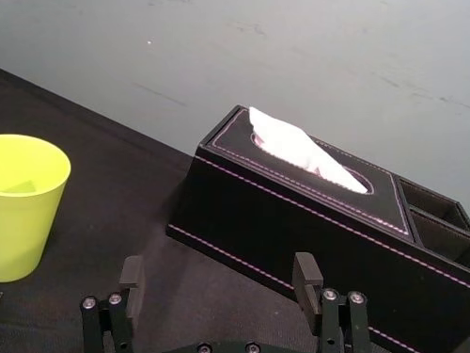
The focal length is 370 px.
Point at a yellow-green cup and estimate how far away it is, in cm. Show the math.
Pixel: (10, 176)
Endpoints: (6, 134), (30, 272)
Span in the image = √((30 − 6)² + (272 − 134)²) = 140 px
Actual span ≈ 9.3 cm
Depth = focal length × actual span ÷ span in the image = 370 × 9.3 ÷ 140 = 24.6 cm
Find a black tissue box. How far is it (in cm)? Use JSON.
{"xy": [401, 244], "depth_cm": 25.7}
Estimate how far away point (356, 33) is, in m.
0.582
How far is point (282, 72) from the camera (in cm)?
64.2
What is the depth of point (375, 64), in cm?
58.9
